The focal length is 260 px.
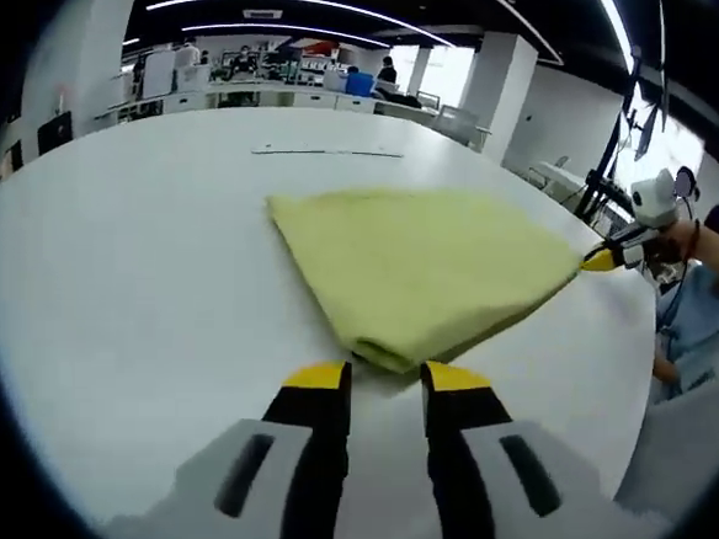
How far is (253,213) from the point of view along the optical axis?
0.776 ft

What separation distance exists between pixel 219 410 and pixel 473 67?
233.29 inches

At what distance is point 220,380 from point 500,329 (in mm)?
191

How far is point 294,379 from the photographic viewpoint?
3.77 inches

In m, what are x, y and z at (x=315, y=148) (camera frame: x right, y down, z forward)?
(-0.082, -0.215, 0.427)

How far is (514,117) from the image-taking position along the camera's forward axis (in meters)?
3.433

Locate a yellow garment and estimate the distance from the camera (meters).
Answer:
[421,261], 0.215 meters

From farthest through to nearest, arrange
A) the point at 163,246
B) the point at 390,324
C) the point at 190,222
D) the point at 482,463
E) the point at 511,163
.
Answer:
the point at 511,163 > the point at 190,222 > the point at 163,246 > the point at 390,324 > the point at 482,463

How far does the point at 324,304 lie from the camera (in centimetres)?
15.8

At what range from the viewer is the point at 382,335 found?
145 millimetres

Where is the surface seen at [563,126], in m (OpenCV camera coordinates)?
(3.630, -2.577, 3.082)

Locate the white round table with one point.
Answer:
(127, 273)

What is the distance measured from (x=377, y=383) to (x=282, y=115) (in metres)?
0.796

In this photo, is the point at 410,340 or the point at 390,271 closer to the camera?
the point at 410,340

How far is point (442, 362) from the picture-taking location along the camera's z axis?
0.483 ft

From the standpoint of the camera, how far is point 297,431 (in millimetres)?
65

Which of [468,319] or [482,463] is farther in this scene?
[468,319]

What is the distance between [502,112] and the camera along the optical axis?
10.815 ft

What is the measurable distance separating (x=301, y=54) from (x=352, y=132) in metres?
5.484
